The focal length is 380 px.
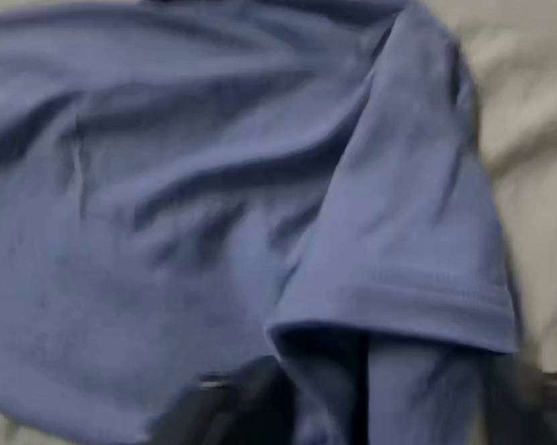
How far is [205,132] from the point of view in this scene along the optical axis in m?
0.257

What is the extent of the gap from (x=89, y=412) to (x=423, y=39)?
333mm

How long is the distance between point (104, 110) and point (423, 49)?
0.250 m

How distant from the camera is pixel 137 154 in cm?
25.8

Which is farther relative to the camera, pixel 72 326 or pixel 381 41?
pixel 381 41

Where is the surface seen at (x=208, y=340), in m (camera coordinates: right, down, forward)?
(-0.039, 0.061, 0.194)

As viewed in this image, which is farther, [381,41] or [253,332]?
[381,41]

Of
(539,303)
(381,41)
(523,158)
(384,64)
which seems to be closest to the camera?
(539,303)

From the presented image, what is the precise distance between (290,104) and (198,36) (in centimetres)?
11.7

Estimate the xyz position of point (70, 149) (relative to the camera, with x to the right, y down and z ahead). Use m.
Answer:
(-0.163, -0.051, 0.269)

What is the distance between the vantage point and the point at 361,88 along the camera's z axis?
0.808 feet

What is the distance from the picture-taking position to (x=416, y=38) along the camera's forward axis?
0.835 feet

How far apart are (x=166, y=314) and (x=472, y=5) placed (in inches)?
12.61

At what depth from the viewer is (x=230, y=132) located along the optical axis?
9.96 inches

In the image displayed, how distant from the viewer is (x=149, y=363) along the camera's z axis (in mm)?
193

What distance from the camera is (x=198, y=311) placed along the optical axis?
20.4 cm

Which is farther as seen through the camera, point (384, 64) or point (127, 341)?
point (384, 64)

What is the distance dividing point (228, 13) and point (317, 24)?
0.081m

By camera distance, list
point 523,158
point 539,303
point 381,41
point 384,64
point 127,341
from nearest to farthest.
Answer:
point 539,303, point 523,158, point 127,341, point 384,64, point 381,41

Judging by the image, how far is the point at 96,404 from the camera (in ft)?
0.610

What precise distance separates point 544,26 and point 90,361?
1.364 feet

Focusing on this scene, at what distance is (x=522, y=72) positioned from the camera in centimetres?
21.1

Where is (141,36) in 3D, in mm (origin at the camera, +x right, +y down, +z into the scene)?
(-134, -162, 313)
